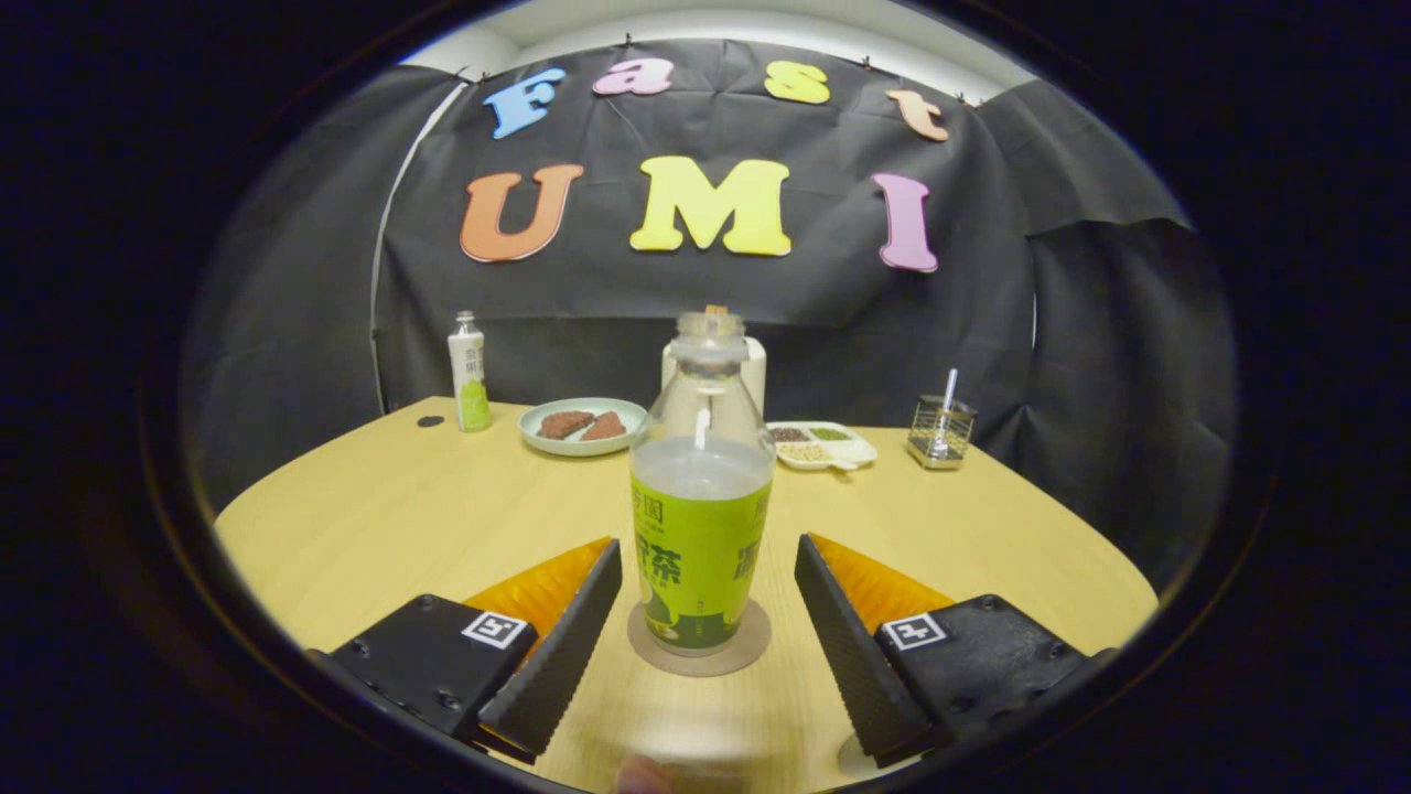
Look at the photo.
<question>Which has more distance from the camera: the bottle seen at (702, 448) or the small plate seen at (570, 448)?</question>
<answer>The small plate.</answer>
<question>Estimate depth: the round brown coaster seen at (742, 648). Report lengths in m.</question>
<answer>0.16 meters.</answer>
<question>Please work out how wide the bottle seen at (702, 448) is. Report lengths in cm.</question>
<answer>5 centimeters.</answer>
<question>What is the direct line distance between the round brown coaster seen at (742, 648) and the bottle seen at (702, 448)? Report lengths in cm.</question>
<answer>16 centimeters.</answer>
